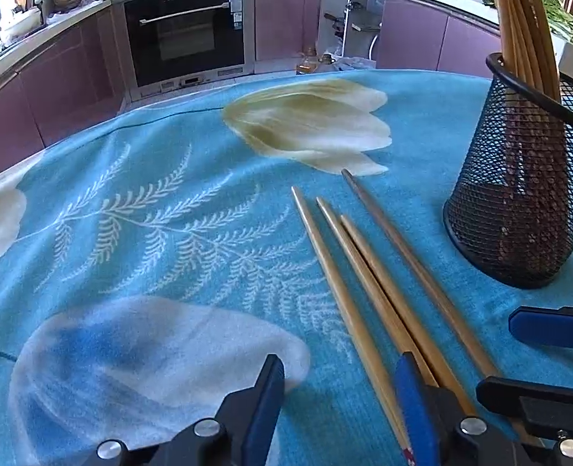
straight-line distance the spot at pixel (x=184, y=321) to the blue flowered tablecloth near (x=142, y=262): 4.3 cm
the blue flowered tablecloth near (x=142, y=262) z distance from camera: 16.2 cm
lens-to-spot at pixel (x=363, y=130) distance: 23.9 cm
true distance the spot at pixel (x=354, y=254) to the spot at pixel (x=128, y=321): 11.1 cm
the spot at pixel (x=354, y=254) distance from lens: 16.0 cm
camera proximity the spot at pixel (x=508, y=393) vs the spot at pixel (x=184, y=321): the spot at pixel (x=508, y=393)
